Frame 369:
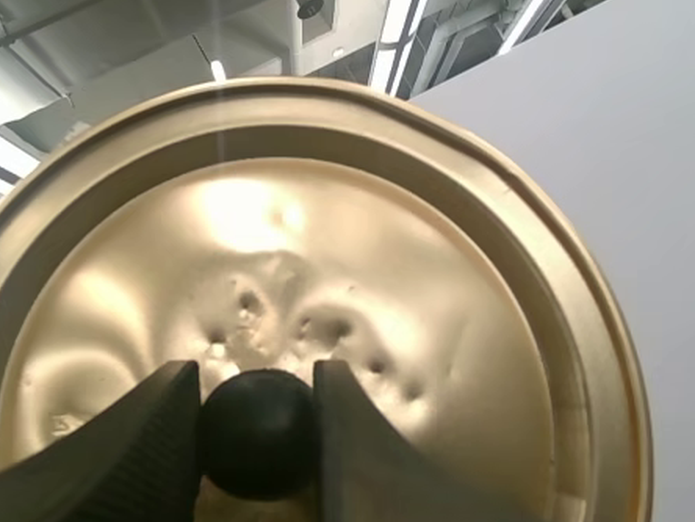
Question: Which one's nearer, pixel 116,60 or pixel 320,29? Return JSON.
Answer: {"answer": "pixel 116,60"}

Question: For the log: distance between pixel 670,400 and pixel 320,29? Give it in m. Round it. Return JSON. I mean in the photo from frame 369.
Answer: {"answer_m": 2.9}

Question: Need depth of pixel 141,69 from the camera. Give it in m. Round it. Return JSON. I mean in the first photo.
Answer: {"answer_m": 2.2}

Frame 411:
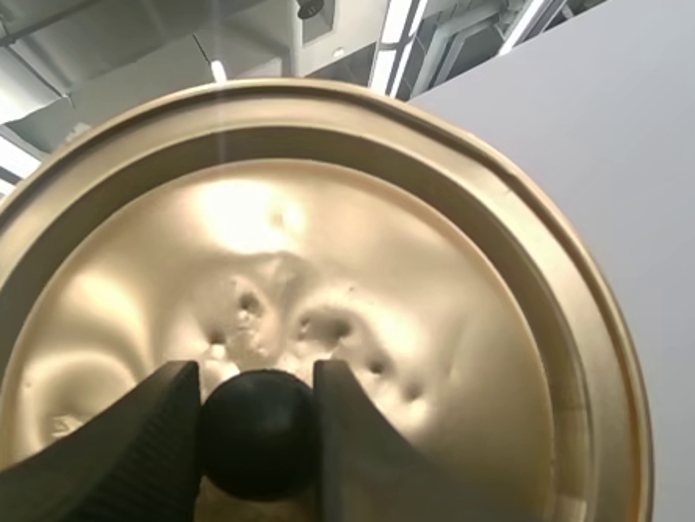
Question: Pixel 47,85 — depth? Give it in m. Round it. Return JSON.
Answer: {"answer_m": 1.9}

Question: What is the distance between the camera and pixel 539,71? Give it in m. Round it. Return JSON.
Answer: {"answer_m": 0.4}

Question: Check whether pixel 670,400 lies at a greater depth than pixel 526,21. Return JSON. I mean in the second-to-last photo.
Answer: {"answer": false}

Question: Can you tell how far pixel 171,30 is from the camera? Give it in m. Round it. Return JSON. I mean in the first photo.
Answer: {"answer_m": 2.0}

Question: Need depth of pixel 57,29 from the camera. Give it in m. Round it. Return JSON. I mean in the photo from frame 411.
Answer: {"answer_m": 1.7}

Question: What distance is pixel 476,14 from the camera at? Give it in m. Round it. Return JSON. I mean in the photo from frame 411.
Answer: {"answer_m": 3.2}

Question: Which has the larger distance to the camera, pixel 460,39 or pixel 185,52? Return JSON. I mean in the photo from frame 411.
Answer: {"answer": "pixel 460,39"}

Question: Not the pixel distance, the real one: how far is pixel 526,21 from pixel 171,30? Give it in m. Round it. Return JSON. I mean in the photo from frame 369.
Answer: {"answer_m": 2.0}

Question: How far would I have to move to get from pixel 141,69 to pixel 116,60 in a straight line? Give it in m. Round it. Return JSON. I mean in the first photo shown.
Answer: {"answer_m": 0.3}

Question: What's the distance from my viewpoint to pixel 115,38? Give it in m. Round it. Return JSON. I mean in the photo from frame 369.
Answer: {"answer_m": 1.9}

